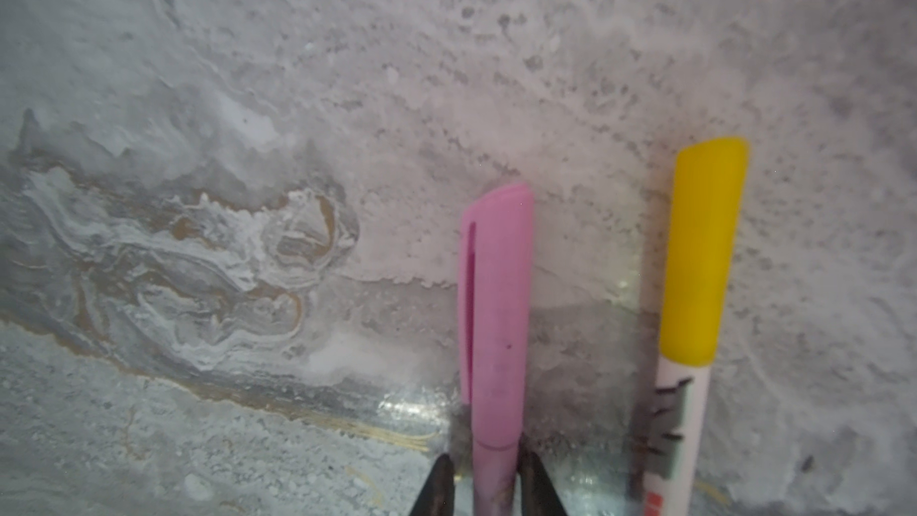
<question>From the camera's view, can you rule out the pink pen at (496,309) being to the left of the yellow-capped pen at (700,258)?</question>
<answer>no</answer>
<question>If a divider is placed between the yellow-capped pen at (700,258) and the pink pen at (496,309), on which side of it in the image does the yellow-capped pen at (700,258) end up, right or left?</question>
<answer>right</answer>
